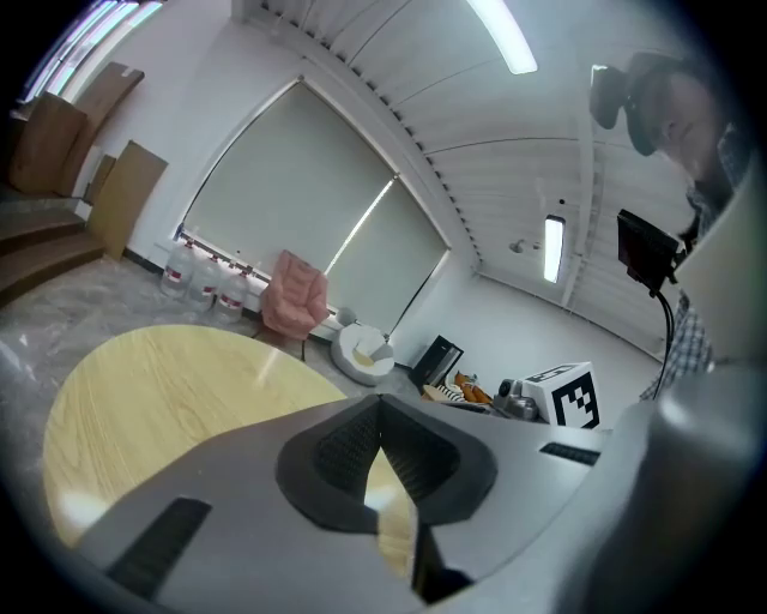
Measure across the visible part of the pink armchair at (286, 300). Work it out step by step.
Real span ≈ 59.7 cm
Opposite edges: (265, 289), (322, 320)
Span in pixels = √((322 − 265)² + (320 − 289)²) = 65 px
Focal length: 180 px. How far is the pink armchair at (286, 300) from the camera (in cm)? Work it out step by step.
Distance = focal length × real span ÷ span in pixels = 180 × 59.7 ÷ 65 = 165.3 cm
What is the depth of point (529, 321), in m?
2.74
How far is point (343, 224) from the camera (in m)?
2.08
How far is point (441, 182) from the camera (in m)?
2.22
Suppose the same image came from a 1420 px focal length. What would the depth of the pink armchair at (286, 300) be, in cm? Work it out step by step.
Distance = focal length × real span ÷ span in pixels = 1420 × 59.7 ÷ 65 = 1304.2 cm
